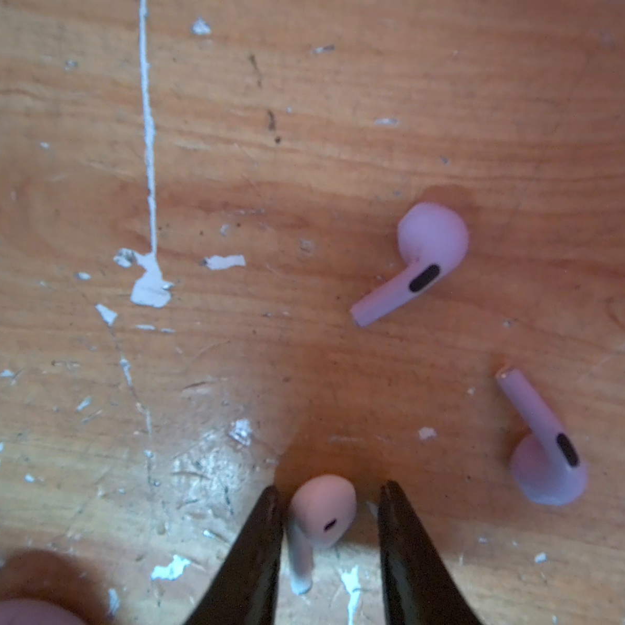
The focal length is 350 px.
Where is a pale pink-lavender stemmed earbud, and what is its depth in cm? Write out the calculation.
Position in the image: (324, 500)
Endpoints: (289, 561), (343, 477)
Apparent size = √((343 − 289)² + (561 − 477)²) = 100 px
Actual size ≈ 2.8 cm
Distance = focal length × actual size / apparent size = 350 × 2.8 / 100 = 9.8 cm
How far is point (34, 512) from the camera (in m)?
0.100
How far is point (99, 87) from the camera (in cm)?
8.7
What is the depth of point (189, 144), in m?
0.088
